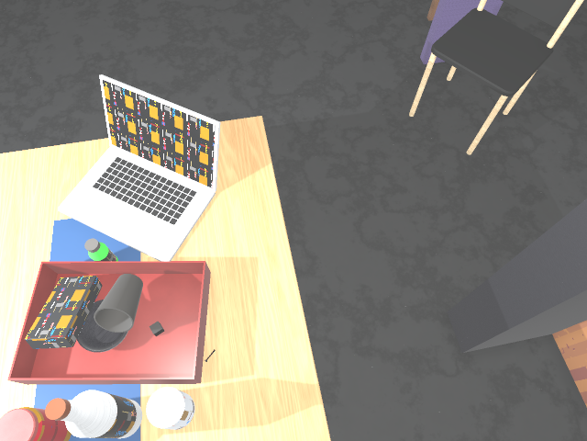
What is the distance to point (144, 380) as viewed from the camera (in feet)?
2.90

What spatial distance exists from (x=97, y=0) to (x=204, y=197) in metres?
2.43

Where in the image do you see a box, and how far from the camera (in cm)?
[64,312], 91.1 cm

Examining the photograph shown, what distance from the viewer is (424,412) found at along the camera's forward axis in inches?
66.33

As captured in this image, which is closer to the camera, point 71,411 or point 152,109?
point 71,411

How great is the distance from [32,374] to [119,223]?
1.283 feet

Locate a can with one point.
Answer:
(170, 409)

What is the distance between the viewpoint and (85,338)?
0.96m

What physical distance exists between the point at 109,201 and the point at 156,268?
258 millimetres

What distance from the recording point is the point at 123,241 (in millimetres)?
1081

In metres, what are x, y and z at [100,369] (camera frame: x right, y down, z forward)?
(-0.430, 0.332, 0.944)

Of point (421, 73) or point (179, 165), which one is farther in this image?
point (421, 73)

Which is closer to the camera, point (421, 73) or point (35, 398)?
point (35, 398)

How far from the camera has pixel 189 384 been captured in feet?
3.07

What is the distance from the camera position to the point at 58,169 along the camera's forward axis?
1.19 m

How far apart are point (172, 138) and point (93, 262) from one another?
1.190 ft

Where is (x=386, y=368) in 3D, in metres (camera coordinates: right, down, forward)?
(0.387, 0.615, 1.760)

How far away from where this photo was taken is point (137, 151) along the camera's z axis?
118.2cm

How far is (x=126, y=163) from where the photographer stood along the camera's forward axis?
1190 mm
